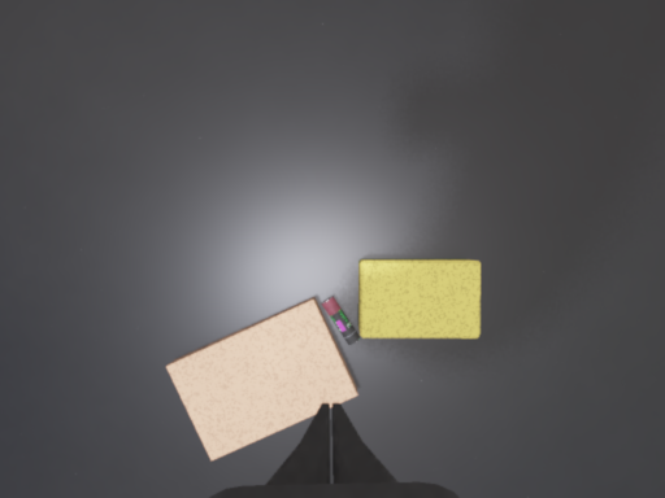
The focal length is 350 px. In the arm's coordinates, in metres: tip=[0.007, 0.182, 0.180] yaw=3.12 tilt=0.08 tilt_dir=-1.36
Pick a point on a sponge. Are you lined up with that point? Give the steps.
Sponge: pixel (418, 298)
Where the gripper would land: (332, 320)
Error right in the picture: about 0.080 m
Error up in the picture: about 0.028 m
Picture right, in the arm's axes = (cos(yaw), sin(yaw)) = (cos(3.12), sin(3.12)) = (-1.000, 0.022)
Picture up, in the arm's axes = (-sin(yaw), cos(yaw)) = (-0.022, -1.000)
Move = error right * picture right + error up * picture up = 0.080 * (-1.000, 0.022) + 0.028 * (-0.022, -1.000) = (-0.081, -0.026) m
New position = tip + move = (0.007, 0.182) + (-0.081, -0.026) = (-0.074, 0.156) m
Distance to move = sqrt((-0.081)^2 + (-0.026)^2) = 0.085 m
Lined up (within 0.02 m)? 0.085 >= 0.02, so no
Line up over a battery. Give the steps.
Battery: pixel (340, 320)
Where the gripper would land: (332, 320)
Error right in the picture: about 0.008 m
Error up in the picture: about 0.003 m
Picture right, in the arm's axes = (cos(yaw), sin(yaw)) = (cos(3.12), sin(3.12)) = (-1.000, 0.022)
Picture up, in the arm's axes = (-sin(yaw), cos(yaw)) = (-0.022, -1.000)
Move = error right * picture right + error up * picture up = 0.008 * (-1.000, 0.022) + 0.003 * (-0.022, -1.000) = (-0.008, -0.003) m
New position = tip + move = (0.007, 0.182) + (-0.008, -0.003) = (-0.001, 0.179) m
Distance to move = sqrt((-0.008)^2 + (-0.003)^2) = 0.009 m
Lined up to begin with (within 0.02 m)? 0.009 < 0.02, so yes
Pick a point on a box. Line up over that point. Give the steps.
Box: pixel (263, 378)
Where the gripper would land: (332, 320)
Error right in the picture: about -0.068 m
Error up in the picture: about -0.051 m
Picture right, in the arm's axes = (cos(yaw), sin(yaw)) = (cos(3.12), sin(3.12)) = (-1.000, 0.022)
Picture up, in the arm's axes = (-sin(yaw), cos(yaw)) = (-0.022, -1.000)
Move = error right * picture right + error up * picture up = -0.068 * (-1.000, 0.022) + (-0.051) * (-0.022, -1.000) = (0.069, 0.050) m
New position = tip + move = (0.007, 0.182) + (0.069, 0.050) = (0.076, 0.232) m
Distance to move = sqrt(0.069^2 + 0.050^2) = 0.085 m
Lined up to begin with (within 0.02 m)? 0.085 >= 0.02, so no
